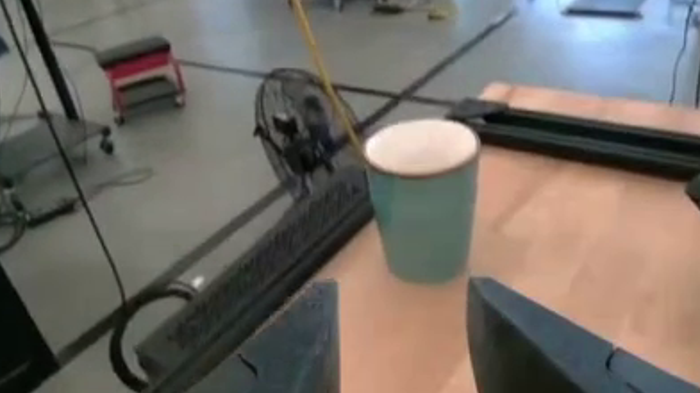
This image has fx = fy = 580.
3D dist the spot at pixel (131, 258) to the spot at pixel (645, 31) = 305 centimetres
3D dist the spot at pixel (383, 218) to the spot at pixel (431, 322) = 9 centimetres
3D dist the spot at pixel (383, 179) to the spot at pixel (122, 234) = 194 centimetres
